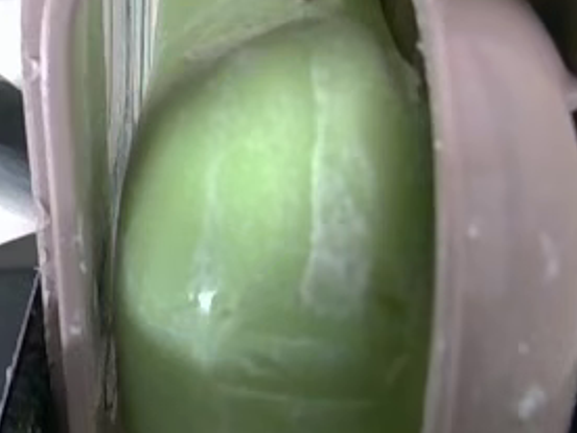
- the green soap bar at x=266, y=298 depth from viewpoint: 6 centimeters
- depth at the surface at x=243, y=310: 6 centimeters
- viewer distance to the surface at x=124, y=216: 6 centimeters
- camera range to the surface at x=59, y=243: 6 centimeters
